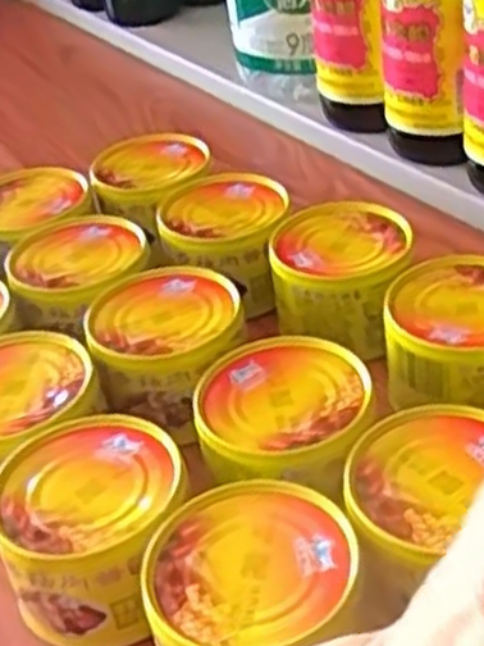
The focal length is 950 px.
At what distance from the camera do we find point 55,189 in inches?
21.97

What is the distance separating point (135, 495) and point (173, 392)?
0.252ft

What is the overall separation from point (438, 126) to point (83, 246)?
22.2 cm

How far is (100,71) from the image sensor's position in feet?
2.95

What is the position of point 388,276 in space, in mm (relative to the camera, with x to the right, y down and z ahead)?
(68, -22, 434)

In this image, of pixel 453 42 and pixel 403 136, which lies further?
pixel 403 136

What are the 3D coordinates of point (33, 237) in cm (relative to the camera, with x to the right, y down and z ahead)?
(-11.1, -4.6, 51.7)

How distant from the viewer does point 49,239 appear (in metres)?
0.52

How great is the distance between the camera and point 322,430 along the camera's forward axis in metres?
0.36

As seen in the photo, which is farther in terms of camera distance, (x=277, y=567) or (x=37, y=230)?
(x=37, y=230)

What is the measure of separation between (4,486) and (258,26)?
436 mm

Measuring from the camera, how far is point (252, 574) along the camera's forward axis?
0.31 metres

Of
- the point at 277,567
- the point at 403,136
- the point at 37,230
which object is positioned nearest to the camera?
the point at 277,567

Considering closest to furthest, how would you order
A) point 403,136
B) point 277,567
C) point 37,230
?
point 277,567 < point 37,230 < point 403,136

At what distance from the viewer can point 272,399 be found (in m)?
0.38

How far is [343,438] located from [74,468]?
3.96 inches

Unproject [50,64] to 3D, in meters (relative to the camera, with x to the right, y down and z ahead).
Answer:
(-0.186, -0.252, 0.934)

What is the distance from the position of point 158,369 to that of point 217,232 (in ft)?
0.37

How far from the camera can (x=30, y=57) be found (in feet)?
3.13

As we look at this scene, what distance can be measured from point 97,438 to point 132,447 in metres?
0.01

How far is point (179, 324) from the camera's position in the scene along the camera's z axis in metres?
0.43

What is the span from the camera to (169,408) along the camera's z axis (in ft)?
1.38
